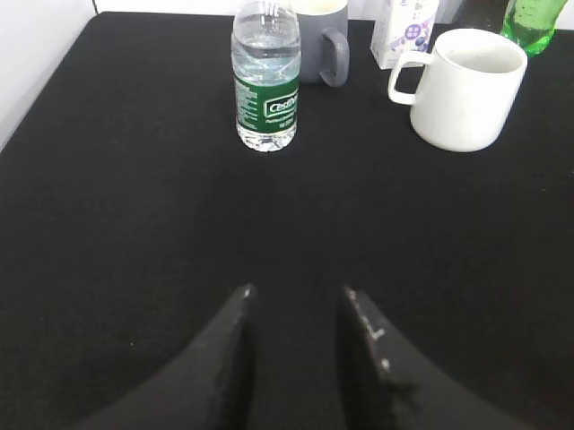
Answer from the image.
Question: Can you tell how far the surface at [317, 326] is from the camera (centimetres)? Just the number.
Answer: 30.5

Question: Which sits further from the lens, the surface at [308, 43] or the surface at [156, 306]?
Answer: surface at [308, 43]

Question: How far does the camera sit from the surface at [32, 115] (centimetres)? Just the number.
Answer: 45.0

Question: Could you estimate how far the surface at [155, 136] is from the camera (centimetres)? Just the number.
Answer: 43.5

